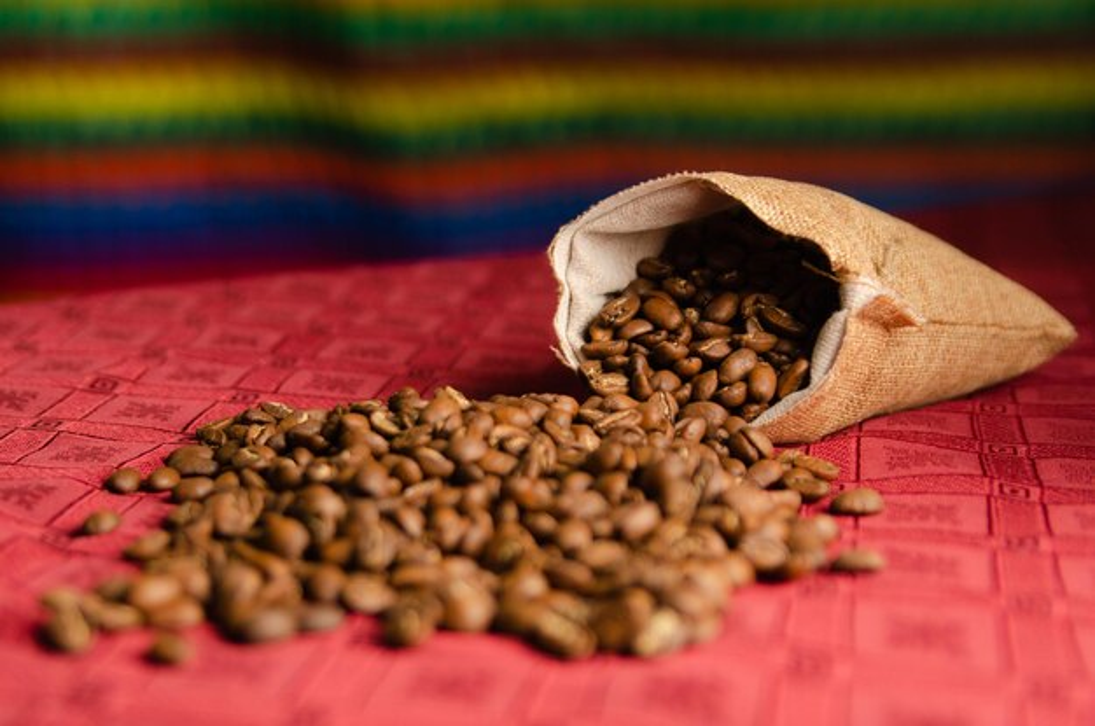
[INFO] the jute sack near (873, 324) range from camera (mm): 497
